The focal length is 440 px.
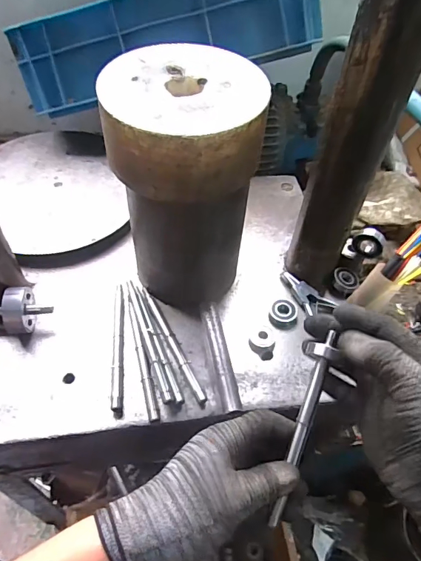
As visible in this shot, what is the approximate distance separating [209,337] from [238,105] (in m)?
0.251

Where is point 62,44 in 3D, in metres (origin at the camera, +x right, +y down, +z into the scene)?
(-0.208, -0.331, 0.618)

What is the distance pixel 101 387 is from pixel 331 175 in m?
0.333

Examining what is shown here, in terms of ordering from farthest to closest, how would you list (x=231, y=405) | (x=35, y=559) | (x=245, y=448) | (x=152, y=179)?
(x=231, y=405) > (x=152, y=179) > (x=245, y=448) > (x=35, y=559)

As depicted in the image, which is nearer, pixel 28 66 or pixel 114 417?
pixel 114 417

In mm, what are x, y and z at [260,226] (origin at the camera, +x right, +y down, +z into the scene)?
(72, -79, 636)

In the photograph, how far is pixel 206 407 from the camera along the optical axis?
0.464 metres

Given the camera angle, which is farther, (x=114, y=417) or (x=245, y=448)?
(x=114, y=417)

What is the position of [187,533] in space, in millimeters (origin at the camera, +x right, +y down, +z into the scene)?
(-15, 170, 289)

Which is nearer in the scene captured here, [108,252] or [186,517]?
[186,517]

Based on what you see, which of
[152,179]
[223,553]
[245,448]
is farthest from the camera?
[223,553]

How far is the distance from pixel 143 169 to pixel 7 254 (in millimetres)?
225

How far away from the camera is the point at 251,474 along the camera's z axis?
32.1 centimetres

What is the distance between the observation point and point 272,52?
63.2cm

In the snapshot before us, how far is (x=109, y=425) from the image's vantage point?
0.447 meters

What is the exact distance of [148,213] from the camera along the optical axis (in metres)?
0.430

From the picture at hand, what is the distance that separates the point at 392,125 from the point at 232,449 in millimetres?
312

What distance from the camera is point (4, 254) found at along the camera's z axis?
1.594 ft

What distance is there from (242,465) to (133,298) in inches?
10.26

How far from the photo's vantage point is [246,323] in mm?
535

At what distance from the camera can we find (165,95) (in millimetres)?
374

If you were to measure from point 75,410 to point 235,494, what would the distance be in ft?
0.734

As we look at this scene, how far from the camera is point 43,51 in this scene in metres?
0.618
